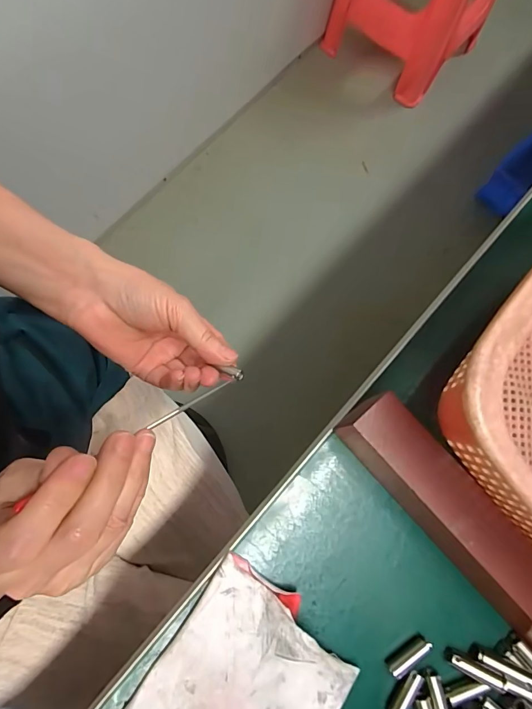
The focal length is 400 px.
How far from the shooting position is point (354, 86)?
1.283 metres

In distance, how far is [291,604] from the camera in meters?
0.192

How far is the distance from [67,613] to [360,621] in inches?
9.88

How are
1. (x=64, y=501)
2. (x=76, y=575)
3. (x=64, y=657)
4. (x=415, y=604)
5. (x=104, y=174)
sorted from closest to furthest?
(x=64, y=501) < (x=76, y=575) < (x=415, y=604) < (x=64, y=657) < (x=104, y=174)

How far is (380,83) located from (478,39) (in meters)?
0.326

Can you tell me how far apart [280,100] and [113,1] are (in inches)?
29.57

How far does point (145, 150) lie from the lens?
88.2cm

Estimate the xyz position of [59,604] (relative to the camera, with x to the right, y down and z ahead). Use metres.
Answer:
(-0.175, 0.212, 0.310)

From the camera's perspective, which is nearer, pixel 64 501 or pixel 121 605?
pixel 64 501

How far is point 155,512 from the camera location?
36.1cm

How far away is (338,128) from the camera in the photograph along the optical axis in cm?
126.0

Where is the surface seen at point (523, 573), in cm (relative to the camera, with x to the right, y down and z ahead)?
(11.5, 10.1, 18.2)

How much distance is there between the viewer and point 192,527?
0.371 meters

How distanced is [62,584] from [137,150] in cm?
91.3

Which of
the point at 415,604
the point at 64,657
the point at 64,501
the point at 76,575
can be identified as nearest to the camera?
the point at 64,501

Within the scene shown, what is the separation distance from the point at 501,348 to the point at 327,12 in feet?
5.210

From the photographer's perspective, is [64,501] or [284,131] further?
[284,131]

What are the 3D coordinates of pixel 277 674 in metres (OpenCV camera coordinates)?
(0.004, 0.155, 0.182)

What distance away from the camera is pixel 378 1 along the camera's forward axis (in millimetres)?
1157

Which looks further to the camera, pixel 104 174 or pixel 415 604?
pixel 104 174

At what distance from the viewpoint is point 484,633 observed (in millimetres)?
208

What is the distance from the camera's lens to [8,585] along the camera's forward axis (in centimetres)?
15.6

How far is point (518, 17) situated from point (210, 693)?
5.741 feet
